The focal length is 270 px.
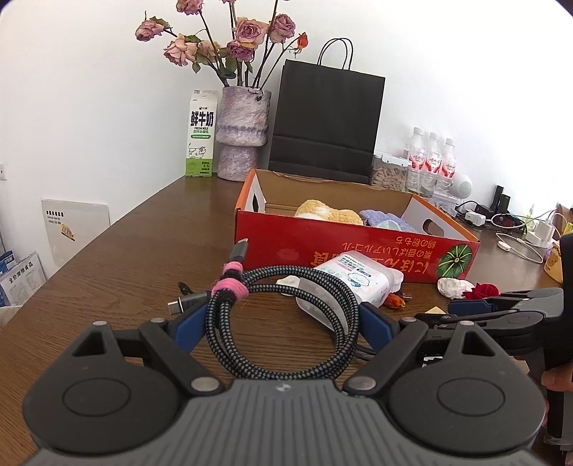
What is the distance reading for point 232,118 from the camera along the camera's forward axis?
58.3 centimetres

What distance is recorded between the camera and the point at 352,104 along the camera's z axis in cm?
57.1

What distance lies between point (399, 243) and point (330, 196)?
0.229 metres

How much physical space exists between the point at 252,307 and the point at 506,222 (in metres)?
0.953

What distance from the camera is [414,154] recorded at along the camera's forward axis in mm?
671

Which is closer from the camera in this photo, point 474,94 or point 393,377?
point 393,377

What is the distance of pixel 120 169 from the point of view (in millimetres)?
749

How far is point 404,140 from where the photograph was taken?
699 mm

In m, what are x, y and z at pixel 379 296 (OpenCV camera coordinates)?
(0.086, 0.051, 0.228)

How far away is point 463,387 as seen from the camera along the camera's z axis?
0.048 meters

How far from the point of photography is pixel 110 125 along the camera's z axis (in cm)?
68.5

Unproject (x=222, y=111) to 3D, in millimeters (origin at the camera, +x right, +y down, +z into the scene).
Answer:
(-150, -314, 591)

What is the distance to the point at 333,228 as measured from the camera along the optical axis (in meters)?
0.278

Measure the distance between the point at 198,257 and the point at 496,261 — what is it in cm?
56.5

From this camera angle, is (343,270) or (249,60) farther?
(249,60)

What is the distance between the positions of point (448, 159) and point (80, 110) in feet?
4.064

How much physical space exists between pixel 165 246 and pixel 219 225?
10.2cm

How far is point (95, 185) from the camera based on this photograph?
0.770 metres

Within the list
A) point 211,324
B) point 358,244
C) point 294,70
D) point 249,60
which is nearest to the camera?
point 211,324

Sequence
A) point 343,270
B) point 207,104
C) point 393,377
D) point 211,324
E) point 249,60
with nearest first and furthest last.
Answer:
point 393,377, point 211,324, point 343,270, point 249,60, point 207,104

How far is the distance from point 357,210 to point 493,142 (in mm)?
669

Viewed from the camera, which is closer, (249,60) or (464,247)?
(464,247)

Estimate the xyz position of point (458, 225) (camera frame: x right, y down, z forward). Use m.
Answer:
(0.270, -0.023, 0.352)
